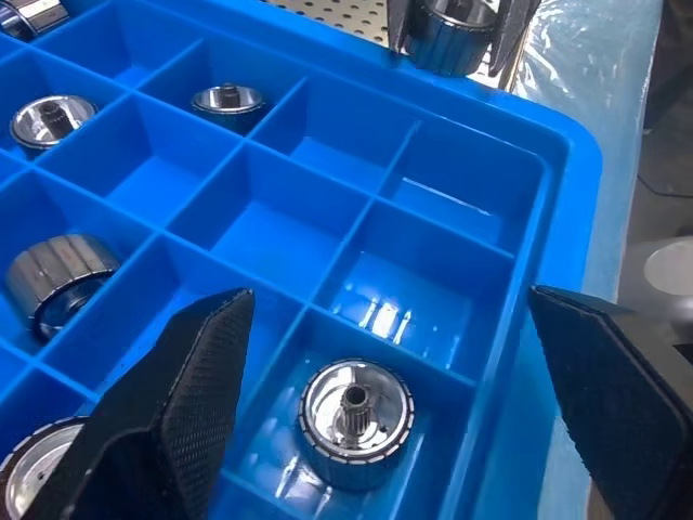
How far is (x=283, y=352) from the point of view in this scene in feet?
0.420

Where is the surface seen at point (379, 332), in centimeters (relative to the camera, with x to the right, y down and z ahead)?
(1.3, 2.6, 16.4)

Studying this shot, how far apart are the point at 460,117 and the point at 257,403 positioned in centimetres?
13.4

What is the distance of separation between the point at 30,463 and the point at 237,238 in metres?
0.102

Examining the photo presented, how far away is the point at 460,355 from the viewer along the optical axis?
15.7 centimetres

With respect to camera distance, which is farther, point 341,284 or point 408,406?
point 341,284

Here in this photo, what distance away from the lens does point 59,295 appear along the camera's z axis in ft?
0.414

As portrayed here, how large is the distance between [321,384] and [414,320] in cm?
5.3

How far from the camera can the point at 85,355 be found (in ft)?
0.425

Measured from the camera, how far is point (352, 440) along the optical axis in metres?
0.121

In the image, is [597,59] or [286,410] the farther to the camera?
[597,59]

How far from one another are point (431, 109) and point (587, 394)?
132 millimetres

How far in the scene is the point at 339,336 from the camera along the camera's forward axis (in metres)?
0.134

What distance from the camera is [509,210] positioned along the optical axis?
0.189 meters

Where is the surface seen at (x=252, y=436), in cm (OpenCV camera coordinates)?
(-3.0, 5.5, 13.6)

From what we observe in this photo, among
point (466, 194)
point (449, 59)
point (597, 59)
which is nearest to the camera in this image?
point (449, 59)

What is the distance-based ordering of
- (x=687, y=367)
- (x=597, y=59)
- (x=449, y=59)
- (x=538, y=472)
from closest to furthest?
(x=687, y=367), (x=538, y=472), (x=449, y=59), (x=597, y=59)

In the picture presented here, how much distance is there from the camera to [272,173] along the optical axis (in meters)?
0.171

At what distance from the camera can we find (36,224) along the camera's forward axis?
156mm

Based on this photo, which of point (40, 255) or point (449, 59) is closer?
point (40, 255)

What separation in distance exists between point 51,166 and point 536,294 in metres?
0.167

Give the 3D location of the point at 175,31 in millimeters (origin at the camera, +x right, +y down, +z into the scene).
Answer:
(-83, -113, 203)
